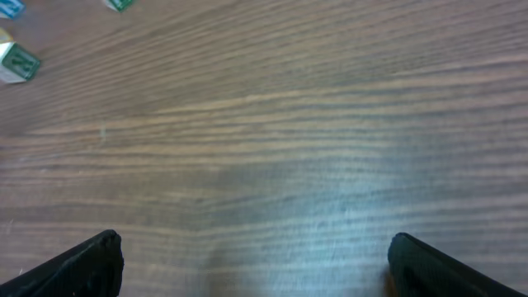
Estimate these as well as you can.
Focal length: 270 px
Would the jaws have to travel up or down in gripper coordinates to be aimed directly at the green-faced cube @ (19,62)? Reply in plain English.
For pointing at the green-faced cube @ (19,62), the required vertical shift in the gripper frame is up.

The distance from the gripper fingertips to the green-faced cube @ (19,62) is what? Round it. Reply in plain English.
The gap between the jaw tips and the green-faced cube @ (19,62) is about 33 centimetres.

